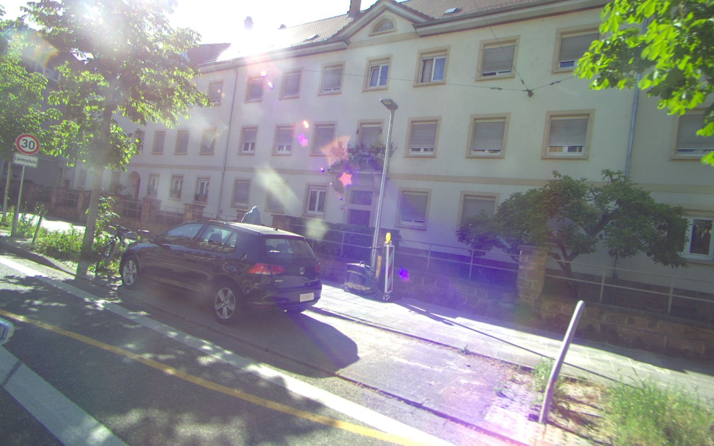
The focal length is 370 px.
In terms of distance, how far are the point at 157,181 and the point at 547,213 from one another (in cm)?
2551

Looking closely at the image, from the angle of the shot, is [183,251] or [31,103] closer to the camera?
[183,251]

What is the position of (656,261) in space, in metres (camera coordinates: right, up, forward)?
(7.72, -0.72, 9.52)

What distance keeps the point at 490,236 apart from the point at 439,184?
17.1ft

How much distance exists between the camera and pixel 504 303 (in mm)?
7917

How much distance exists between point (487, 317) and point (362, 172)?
31.2 feet

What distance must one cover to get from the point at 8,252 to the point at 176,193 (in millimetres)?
15579

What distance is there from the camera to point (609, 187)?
10071 millimetres

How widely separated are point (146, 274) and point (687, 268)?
14.3 meters

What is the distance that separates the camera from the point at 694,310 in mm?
10890

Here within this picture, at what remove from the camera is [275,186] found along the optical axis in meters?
20.1

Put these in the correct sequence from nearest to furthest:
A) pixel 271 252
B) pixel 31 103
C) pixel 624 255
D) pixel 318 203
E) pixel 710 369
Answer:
pixel 271 252 < pixel 710 369 < pixel 624 255 < pixel 31 103 < pixel 318 203

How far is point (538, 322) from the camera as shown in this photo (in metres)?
7.55

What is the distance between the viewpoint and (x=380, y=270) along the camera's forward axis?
895 cm

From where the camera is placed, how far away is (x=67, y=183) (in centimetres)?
3292

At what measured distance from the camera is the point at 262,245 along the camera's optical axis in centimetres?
542

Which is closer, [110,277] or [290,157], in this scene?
[110,277]

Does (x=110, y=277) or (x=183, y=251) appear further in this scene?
(x=110, y=277)

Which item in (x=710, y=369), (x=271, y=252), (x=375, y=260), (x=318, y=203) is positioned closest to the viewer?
(x=271, y=252)

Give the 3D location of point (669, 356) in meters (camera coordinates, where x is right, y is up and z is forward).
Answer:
(5.49, -2.09, 6.47)

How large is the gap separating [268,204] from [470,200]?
10.9 m

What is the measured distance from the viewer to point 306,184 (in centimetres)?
1877

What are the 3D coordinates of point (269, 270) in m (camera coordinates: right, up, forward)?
(-1.31, -0.52, 5.36)
